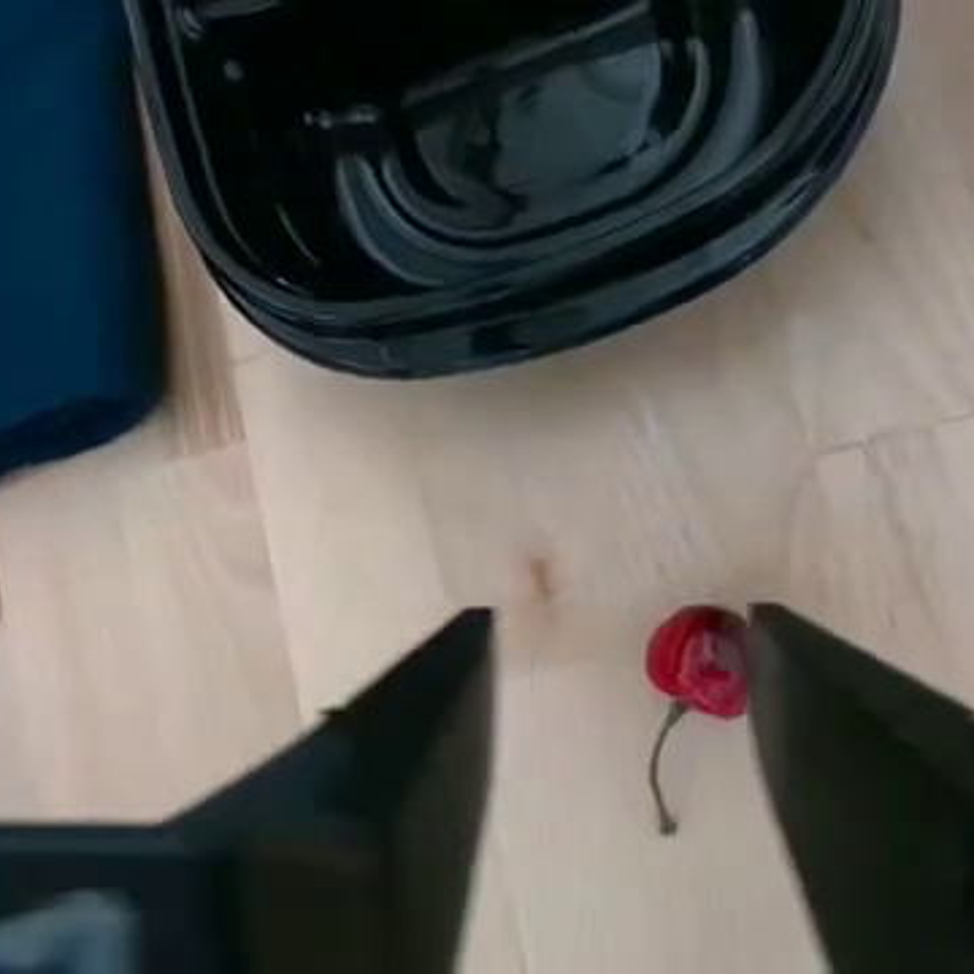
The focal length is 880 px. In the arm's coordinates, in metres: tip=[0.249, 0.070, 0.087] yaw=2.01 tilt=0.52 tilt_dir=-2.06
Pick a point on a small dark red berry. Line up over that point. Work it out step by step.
Small dark red berry: pixel (696, 664)
Where the gripper would land: (718, 590)
Error right in the image ≈ -0.003 m
Error up in the image ≈ -0.015 m
Image right, in the arm's axes = (cos(yaw), sin(yaw)) = (cos(2.01), sin(2.01)) = (-0.425, 0.905)
Image up, in the arm's axes = (-sin(yaw), cos(yaw)) = (-0.905, -0.425)
Move = error right × image right + error up × image up = -0.003 × (-0.425, 0.905) + (-0.015) × (-0.905, -0.425) = (0.015, 0.004) m
New position = tip + move = (0.249, 0.070) + (0.015, 0.004) = (0.264, 0.074) m
Distance to move = √(0.015² + 0.004²) = 0.016 m
Lined up to begin with (within 0.02 m)? 0.016 < 0.02, so yes
